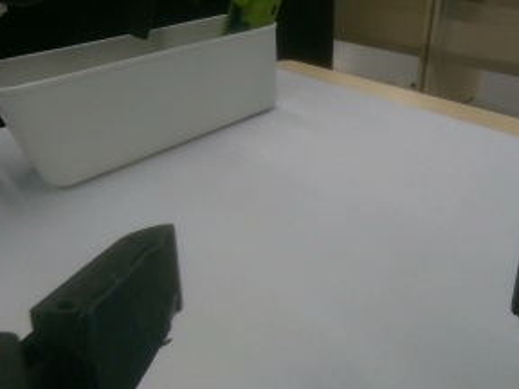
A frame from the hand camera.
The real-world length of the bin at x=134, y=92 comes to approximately 257 millimeters.
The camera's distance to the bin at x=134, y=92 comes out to 347 millimeters.
